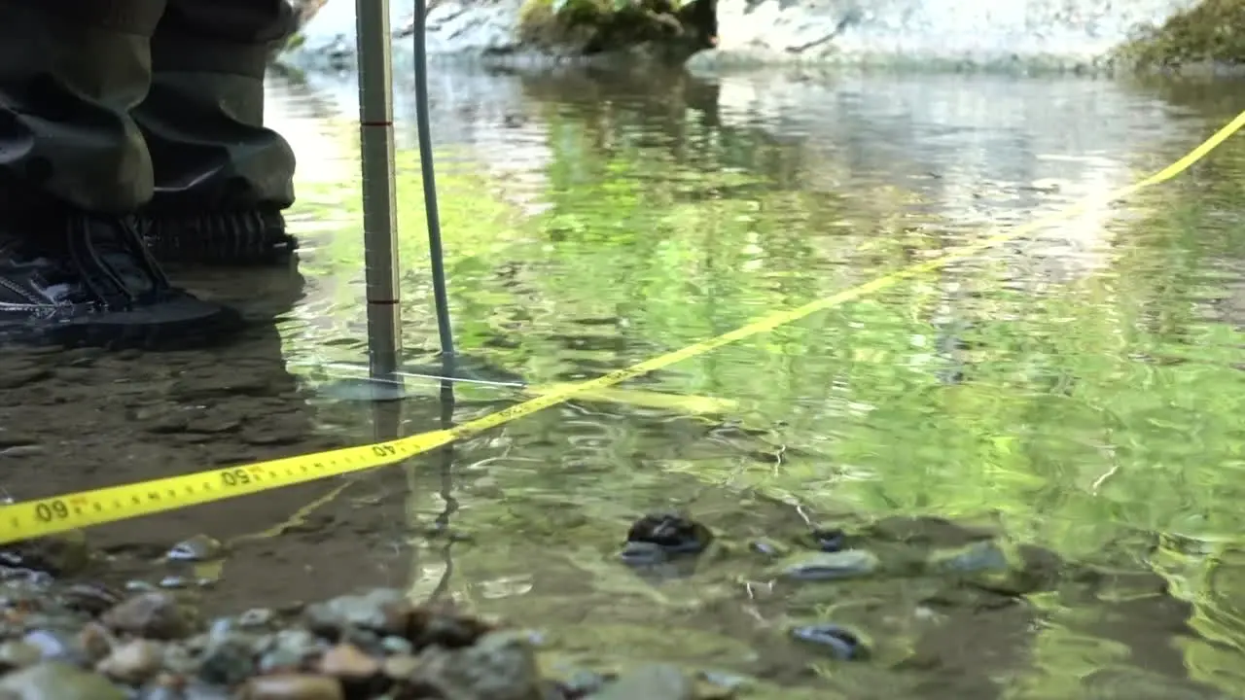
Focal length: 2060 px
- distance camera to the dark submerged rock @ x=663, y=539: 94.8 centimeters
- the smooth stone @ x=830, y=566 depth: 92.6 centimeters
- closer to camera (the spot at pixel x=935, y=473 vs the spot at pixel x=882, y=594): the spot at pixel x=882, y=594
